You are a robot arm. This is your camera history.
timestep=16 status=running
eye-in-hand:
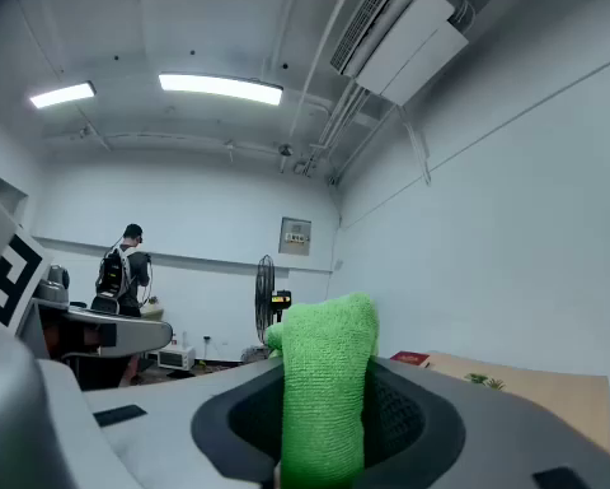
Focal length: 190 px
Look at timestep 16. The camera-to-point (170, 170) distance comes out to two hundred seventy-four centimetres.
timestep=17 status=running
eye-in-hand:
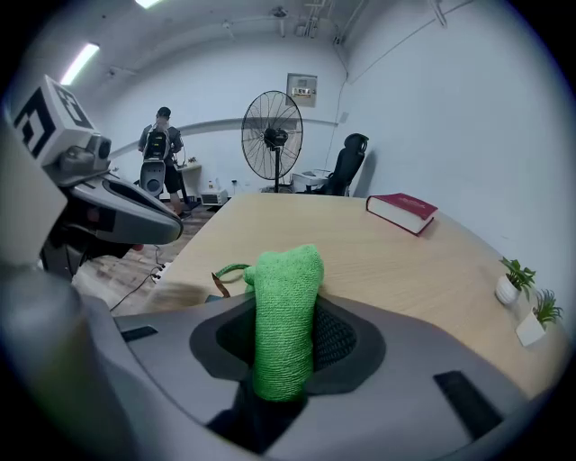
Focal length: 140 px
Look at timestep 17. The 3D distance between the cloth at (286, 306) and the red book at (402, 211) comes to thirty-eight centimetres.
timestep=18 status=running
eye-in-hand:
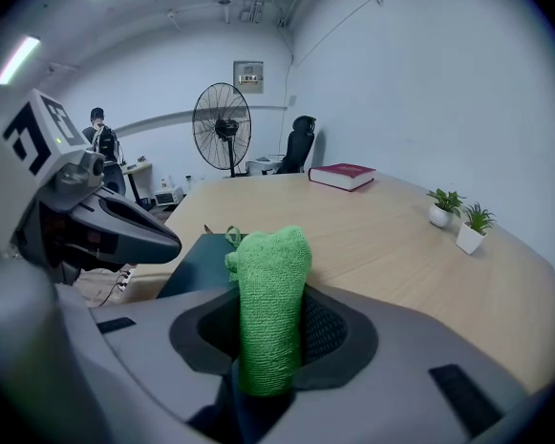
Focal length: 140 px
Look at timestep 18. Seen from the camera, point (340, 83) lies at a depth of ninety-one centimetres.
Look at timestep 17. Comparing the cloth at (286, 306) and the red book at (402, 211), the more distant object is the red book.
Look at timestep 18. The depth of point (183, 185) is two hundred thirty-one centimetres.
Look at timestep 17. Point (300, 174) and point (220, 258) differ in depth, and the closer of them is point (220, 258).
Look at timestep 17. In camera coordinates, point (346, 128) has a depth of one hundred sixty-eight centimetres.
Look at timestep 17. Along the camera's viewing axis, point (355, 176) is one hundred fifty-seven centimetres out.
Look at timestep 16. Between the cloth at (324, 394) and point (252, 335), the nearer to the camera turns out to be the cloth at (324, 394).
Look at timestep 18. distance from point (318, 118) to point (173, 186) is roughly two hundred fifty-six centimetres
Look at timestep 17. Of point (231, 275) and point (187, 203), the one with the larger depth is point (187, 203).
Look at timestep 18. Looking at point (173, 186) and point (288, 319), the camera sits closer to point (288, 319).
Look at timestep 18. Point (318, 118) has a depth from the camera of one hundred thirty-seven centimetres.
